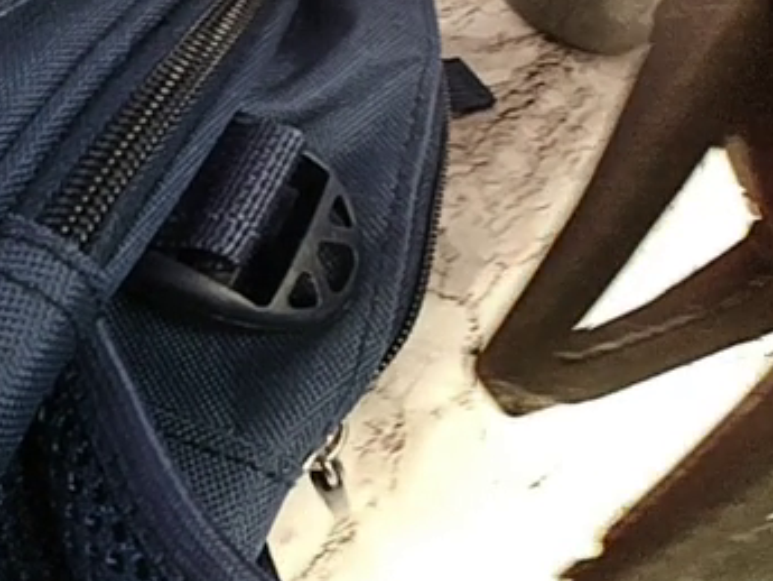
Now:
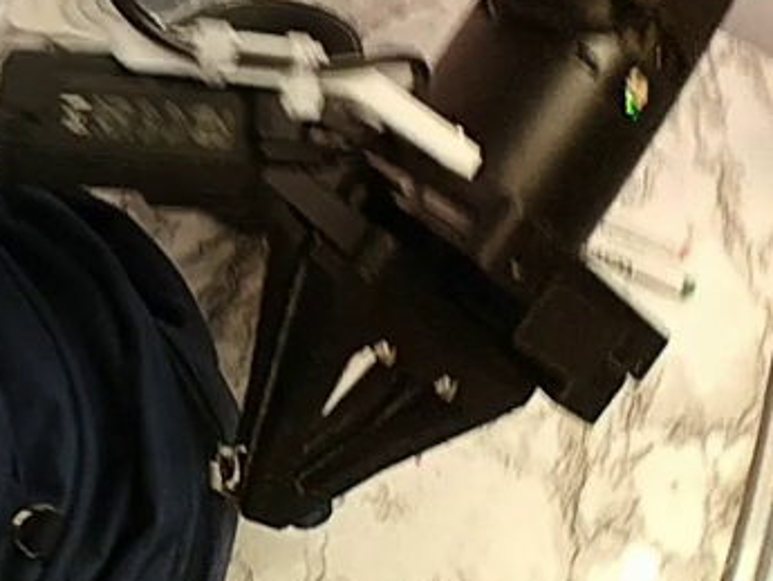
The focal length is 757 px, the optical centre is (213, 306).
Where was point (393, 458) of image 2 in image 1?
moved
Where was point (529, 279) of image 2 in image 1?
moved
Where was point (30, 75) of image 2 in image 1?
moved
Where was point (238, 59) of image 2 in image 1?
moved
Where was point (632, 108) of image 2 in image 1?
moved
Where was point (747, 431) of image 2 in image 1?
out of view
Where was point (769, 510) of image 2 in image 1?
out of view
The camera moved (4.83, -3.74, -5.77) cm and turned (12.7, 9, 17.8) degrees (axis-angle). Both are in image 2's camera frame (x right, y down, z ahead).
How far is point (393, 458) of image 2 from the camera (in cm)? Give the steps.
Same point in image 1: it moved, so can't triangulate
Depth by eye ≈ 18.5 cm
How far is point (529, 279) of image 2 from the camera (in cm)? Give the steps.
Same point in image 1: it moved, so can't triangulate
Depth by eye ≈ 12.9 cm
